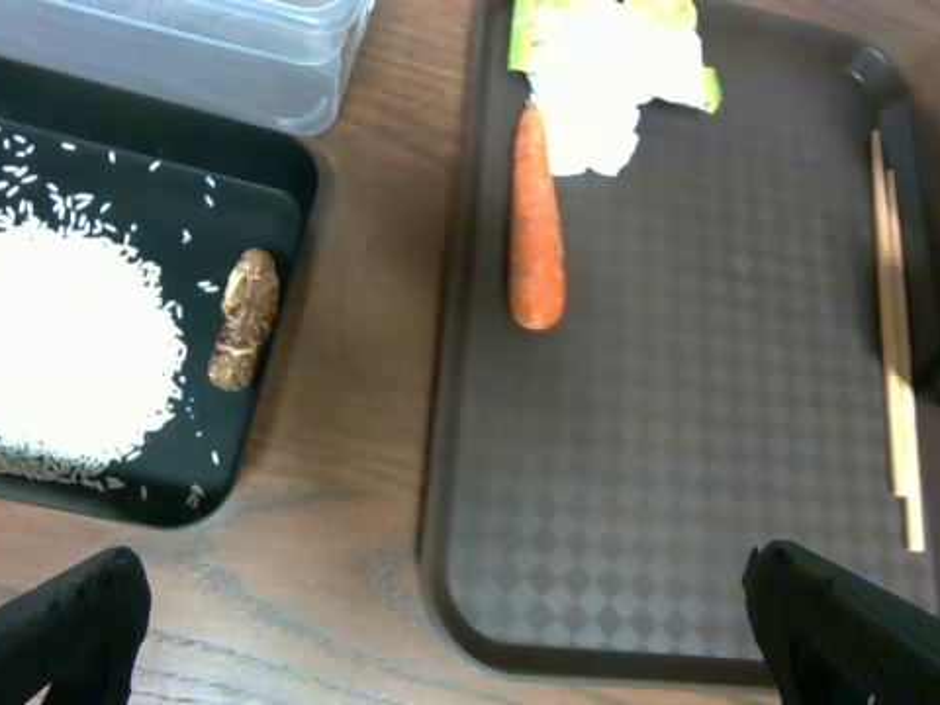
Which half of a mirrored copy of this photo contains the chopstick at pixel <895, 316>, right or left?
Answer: left
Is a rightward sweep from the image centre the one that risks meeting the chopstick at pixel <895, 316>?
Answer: yes
